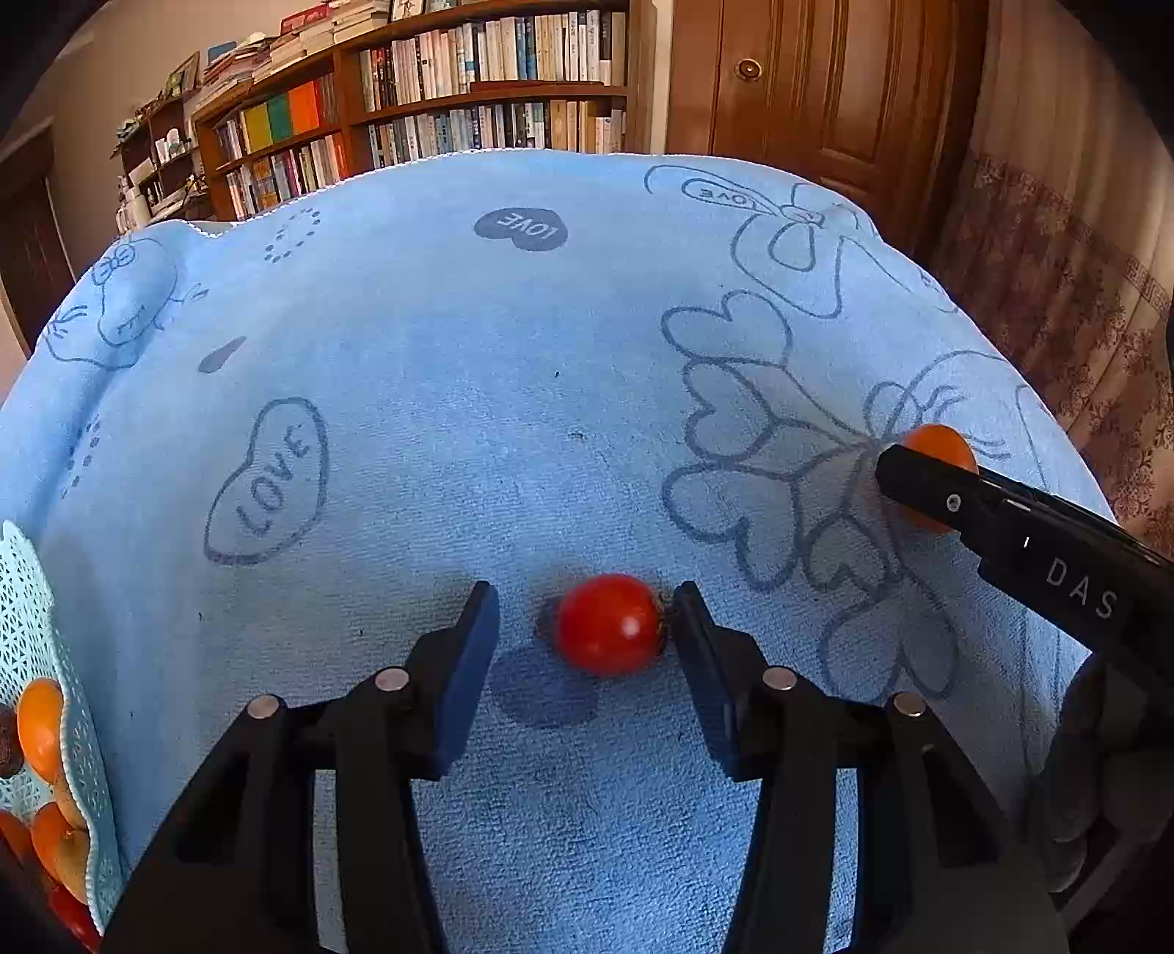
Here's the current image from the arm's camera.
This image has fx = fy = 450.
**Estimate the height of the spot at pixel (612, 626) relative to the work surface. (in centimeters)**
~1.9 cm

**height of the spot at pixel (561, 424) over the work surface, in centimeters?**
~0.0 cm

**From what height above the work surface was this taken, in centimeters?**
~12.3 cm

